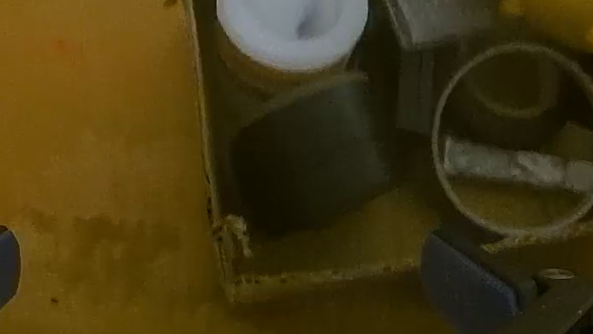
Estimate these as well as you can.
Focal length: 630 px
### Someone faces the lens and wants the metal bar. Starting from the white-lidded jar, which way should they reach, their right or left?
Left.

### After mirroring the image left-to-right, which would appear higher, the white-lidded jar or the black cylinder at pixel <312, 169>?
The white-lidded jar.

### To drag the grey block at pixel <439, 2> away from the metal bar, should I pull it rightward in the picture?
No.

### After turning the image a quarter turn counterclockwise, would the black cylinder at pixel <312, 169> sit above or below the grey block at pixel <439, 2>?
Below.

